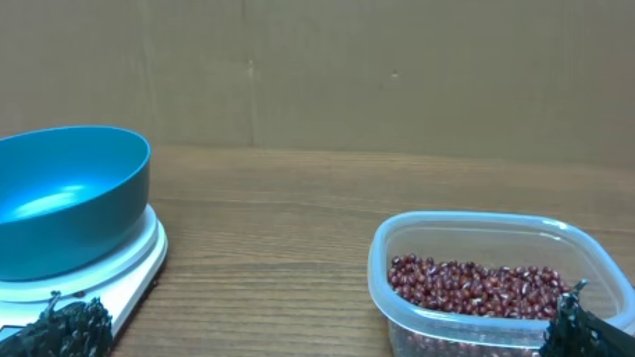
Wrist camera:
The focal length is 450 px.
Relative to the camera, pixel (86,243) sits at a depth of 13 in.
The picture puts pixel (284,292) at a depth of 15 in.
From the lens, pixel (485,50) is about 22 in away.
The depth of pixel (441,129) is 24 in.
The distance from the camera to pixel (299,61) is 23 in.
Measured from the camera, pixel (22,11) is 24 in away.
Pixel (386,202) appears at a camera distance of 20 in.
